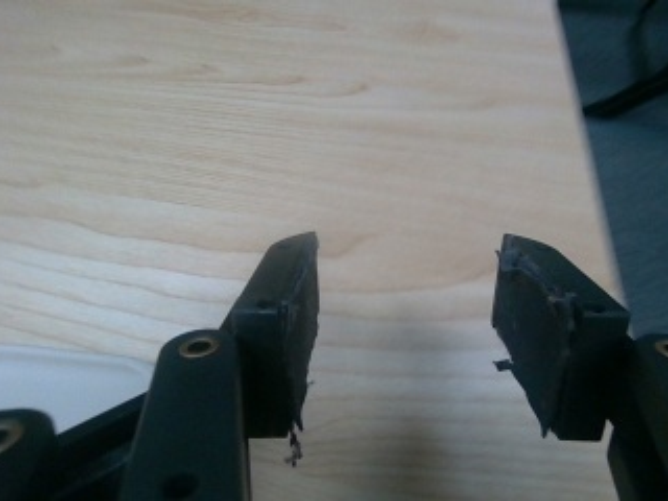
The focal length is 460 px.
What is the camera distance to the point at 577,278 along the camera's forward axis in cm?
7.9

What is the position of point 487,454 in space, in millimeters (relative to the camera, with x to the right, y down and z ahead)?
(45, 60, 130)

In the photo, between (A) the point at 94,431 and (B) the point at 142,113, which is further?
(B) the point at 142,113

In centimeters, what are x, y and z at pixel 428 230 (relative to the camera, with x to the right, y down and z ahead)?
(3.8, -0.8, 18.1)

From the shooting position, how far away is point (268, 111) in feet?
0.728

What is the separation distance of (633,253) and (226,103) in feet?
3.336

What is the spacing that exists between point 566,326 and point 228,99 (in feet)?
0.653

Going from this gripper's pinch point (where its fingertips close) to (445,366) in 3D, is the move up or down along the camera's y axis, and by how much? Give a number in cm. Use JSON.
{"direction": "down", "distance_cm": 3.2}

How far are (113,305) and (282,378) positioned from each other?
0.334 feet

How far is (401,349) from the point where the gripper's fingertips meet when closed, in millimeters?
47

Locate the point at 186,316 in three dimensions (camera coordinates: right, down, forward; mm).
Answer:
(-48, 22, 154)

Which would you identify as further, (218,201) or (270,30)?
(270,30)

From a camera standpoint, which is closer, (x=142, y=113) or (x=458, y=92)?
(x=142, y=113)

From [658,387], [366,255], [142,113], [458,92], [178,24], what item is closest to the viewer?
[658,387]

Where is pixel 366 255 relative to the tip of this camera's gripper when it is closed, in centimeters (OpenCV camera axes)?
(-0.3, -0.4, 6.1)

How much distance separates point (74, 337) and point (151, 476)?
117 mm

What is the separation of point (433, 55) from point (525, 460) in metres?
0.221

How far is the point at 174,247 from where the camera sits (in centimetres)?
17.0

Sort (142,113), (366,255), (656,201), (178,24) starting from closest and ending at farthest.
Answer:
(366,255), (142,113), (178,24), (656,201)

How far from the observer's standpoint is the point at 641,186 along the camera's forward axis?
1.062 m

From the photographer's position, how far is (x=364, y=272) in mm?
167

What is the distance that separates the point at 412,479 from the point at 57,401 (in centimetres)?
10.4

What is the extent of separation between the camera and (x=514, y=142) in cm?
21.8

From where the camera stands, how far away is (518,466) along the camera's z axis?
129 millimetres

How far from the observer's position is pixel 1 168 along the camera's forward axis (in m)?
0.190

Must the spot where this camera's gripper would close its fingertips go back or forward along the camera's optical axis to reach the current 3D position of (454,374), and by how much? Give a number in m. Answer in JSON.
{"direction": "forward", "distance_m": 0.033}

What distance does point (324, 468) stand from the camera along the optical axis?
0.127 m
